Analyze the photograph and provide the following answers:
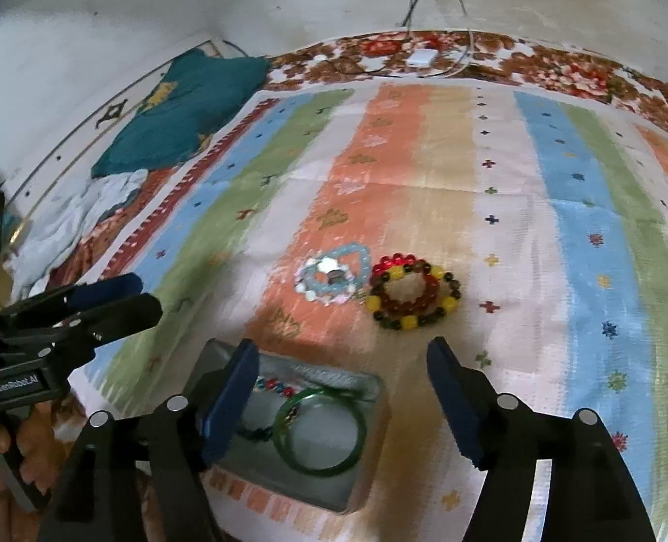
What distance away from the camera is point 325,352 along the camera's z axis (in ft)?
0.856

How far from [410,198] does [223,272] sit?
25.2 centimetres

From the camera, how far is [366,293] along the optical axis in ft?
0.951

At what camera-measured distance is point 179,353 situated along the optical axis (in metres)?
0.290

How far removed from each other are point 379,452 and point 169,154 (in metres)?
0.749

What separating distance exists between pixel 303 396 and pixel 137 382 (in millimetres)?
209

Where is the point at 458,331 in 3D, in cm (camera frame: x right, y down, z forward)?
(10.8, 5.3, 23.9)

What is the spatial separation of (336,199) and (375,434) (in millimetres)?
305

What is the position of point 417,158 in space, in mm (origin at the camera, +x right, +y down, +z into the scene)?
(123, -169, 409)

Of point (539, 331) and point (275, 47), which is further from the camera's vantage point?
point (275, 47)

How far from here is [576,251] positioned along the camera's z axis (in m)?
0.247

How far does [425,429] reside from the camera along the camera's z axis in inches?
7.73

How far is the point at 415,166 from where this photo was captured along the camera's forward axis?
15.63 inches

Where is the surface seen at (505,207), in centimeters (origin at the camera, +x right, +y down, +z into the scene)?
(20.6, -7.7, 31.0)

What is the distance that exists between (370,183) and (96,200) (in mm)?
693

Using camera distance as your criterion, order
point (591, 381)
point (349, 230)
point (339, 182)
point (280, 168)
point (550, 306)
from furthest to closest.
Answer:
point (280, 168) → point (339, 182) → point (349, 230) → point (550, 306) → point (591, 381)

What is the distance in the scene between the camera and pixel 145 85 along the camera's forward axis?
0.737 meters

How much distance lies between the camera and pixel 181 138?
61.7 centimetres

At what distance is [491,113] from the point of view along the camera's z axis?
0.454m

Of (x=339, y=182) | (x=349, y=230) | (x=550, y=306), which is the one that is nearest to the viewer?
(x=550, y=306)

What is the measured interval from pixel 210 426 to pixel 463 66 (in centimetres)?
87.9

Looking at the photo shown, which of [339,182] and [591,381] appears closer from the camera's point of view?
[591,381]
